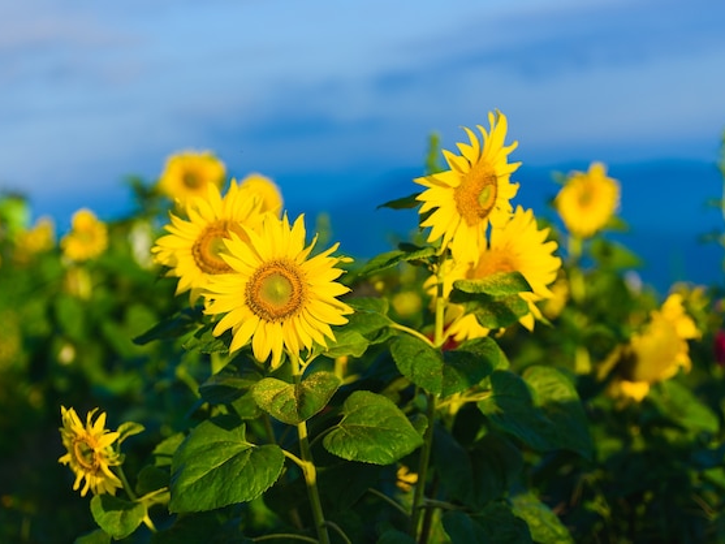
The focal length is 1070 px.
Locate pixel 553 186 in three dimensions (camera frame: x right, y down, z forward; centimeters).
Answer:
(92, -41, 518)

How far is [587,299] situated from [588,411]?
1.44m

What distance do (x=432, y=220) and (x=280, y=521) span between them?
1.26 meters

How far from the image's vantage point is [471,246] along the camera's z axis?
2276 mm

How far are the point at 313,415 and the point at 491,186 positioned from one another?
1.97 ft

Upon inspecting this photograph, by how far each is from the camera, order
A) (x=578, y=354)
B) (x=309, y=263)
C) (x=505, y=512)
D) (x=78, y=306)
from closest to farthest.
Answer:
(x=309, y=263), (x=505, y=512), (x=578, y=354), (x=78, y=306)

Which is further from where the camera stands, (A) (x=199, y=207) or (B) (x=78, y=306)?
(B) (x=78, y=306)

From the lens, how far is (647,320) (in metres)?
3.51

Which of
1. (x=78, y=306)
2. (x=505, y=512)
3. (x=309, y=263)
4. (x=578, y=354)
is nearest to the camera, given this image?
(x=309, y=263)

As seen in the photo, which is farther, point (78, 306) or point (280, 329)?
point (78, 306)

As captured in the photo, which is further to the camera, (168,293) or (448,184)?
(168,293)

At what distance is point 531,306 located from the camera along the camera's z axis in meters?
2.49

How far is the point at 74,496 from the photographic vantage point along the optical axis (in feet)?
16.8

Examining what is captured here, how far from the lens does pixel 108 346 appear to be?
5.89 metres

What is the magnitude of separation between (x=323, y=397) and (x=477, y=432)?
2.10ft

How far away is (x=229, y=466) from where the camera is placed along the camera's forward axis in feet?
6.71

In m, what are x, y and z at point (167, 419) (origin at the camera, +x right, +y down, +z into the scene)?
(-0.72, 0.55, 3.96)

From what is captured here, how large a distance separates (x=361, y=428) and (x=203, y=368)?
1.87 meters

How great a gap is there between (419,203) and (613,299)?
300 centimetres

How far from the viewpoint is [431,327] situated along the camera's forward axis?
2.61 meters

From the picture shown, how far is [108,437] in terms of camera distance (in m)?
2.24

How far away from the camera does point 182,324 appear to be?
2434 mm

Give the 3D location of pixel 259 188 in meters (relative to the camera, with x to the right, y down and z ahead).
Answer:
(-0.41, -0.34, 4.31)
